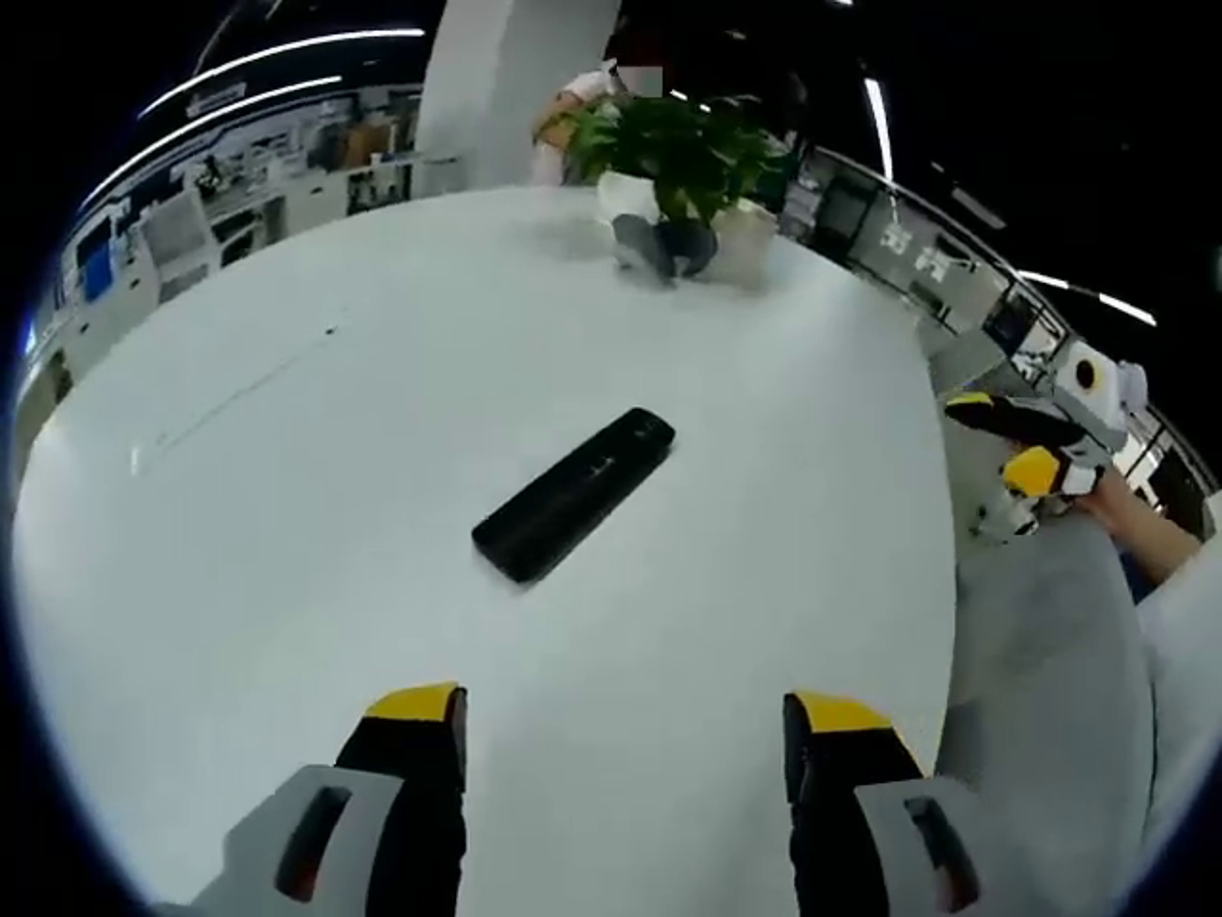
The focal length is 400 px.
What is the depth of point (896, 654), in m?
0.212
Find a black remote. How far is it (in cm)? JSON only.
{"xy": [569, 497], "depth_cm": 21.6}
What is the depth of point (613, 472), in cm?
23.6
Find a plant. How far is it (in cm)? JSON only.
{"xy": [701, 153], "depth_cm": 40.5}
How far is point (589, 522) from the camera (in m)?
0.217
